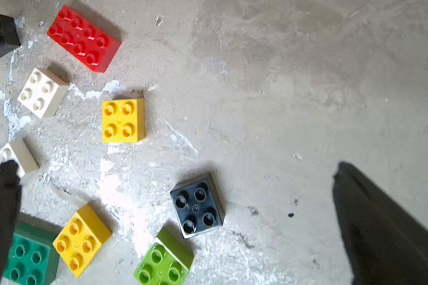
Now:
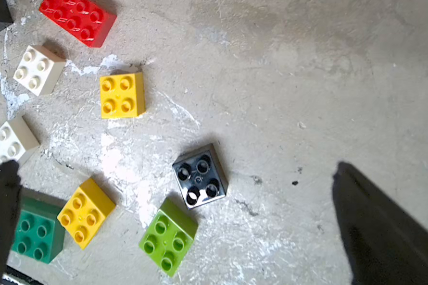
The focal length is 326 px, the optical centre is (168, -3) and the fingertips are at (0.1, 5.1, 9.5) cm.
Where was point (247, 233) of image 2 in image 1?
[243, 266]
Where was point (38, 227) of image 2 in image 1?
[33, 253]
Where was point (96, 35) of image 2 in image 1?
[101, 61]
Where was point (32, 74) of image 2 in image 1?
[37, 96]
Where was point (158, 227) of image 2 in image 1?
[154, 256]
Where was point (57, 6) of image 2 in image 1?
[65, 30]
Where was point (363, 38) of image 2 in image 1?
[356, 73]
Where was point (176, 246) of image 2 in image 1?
[171, 277]
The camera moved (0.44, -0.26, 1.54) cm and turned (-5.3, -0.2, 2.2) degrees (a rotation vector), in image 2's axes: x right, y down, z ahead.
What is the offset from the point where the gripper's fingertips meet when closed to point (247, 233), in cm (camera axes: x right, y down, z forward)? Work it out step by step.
In image 1: (243, 266)
Lens distortion: small
Corrected for the turn = (243, 266) rotated by (5.3, 0.2, -2.2) degrees = (248, 216)
Disparity in y = 216 - 233 = -17 px
Pixels from centre = 216 - (-3) = 219 px
Depth = (focal length · move down - pixels from centre · move ahead) / disparity = (326 · (-0.26) - 219 · 1.54) / (-17) = (-84.76 - 337.26) / (-17) = -422.02 / (-17) = 24.8 cm
Right of the camera ≈ 6.0 cm
Down from the camera ≈ 16.8 cm
From the fingertips = (right, down, depth) - fingertips = (6.0, 16.8, 24.8) - (0.1, 5.1, 9.5) = (5.9, 11.7, 15.3) cm
Between the fingers? no
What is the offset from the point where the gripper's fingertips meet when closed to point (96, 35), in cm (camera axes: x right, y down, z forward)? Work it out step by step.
In image 1: (101, 61)
Lens distortion: small
Corrected for the turn = (101, 61) rotated by (5.3, 0.2, -2.2) degrees = (105, 33)
Disparity in x = 105 - 96 = 9 px, too small to triangulate
Depth ≈ 28.0 cm
Right of the camera ≈ -6.2 cm
Down from the camera ≈ 3.0 cm
From the fingertips = (right, down, depth) - fingertips = (-6.2, 3.0, 28.0) - (0.1, 5.1, 9.5) = (-6.3, -2.1, 18.5) cm
Between the fingers? no
